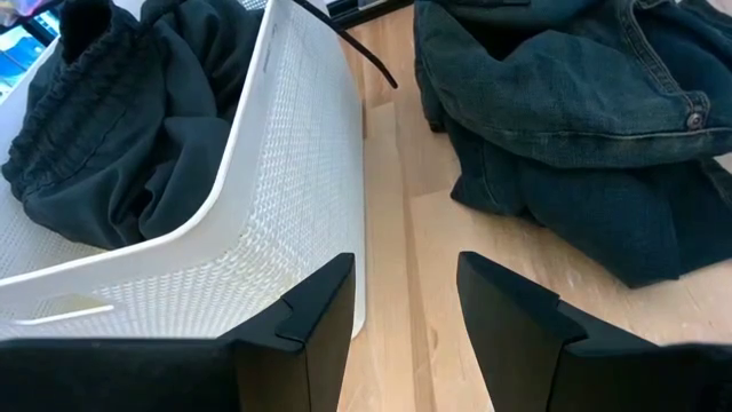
Q: Is the bin at (287,172) less than 0.4 m from the camera?
A: Yes.
Q: What's the range from the camera to pixel (342,201), in m? Tell me briefly.
A: Close to 0.334 m.
Q: Measure how far pixel (531,22) and pixel (666,323) are from each other. Give it in m. Tell me briefly.
A: Just about 0.249 m.
Q: Could you work out the distance between pixel (660,270) and the bin at (287,172), in m? Tell me briefly.
A: roughly 0.255 m
Q: Let me know the depth of pixel (531,22). Give it in m. Tell me briefly.
A: About 0.297 m from the camera.
Q: camera to pixel (666,323) distance pls
Give it in m. Tell me briefly.
A: Depth: 0.260 m.
